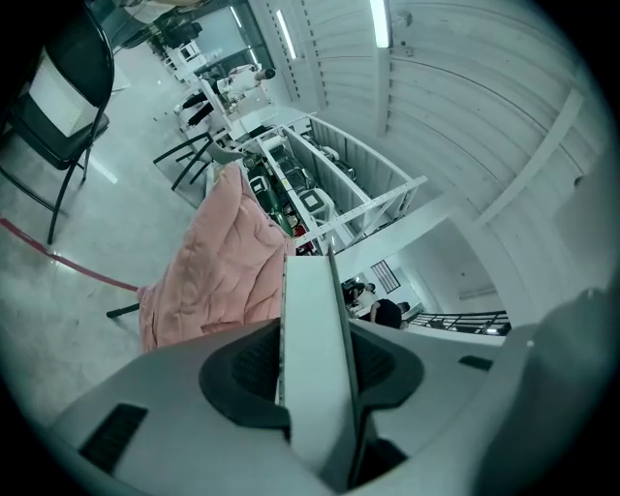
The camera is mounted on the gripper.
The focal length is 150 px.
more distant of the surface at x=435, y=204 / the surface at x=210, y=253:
the surface at x=435, y=204
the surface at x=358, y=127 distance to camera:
223 cm
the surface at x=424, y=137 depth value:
135 cm
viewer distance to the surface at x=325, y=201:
116 cm
